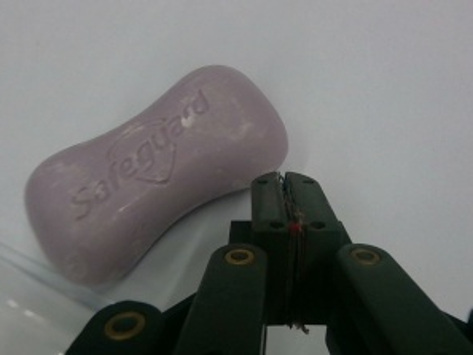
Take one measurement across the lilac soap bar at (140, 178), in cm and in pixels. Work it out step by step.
Actual span ≈ 9.1 cm
Endpoints: (42, 245), (263, 97)
Span in the image = √((263 − 42)² + (245 − 97)²) = 266 px
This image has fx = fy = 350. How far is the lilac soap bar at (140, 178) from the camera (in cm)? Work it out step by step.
Depth = focal length × actual span ÷ span in the image = 350 × 9.1 ÷ 266 = 12.0 cm
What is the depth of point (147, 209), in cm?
11.4
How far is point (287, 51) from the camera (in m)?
0.160
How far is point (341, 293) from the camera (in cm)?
7.1
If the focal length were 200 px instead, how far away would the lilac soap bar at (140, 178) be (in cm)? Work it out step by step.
Depth = focal length × actual span ÷ span in the image = 200 × 9.1 ÷ 266 = 6.8 cm
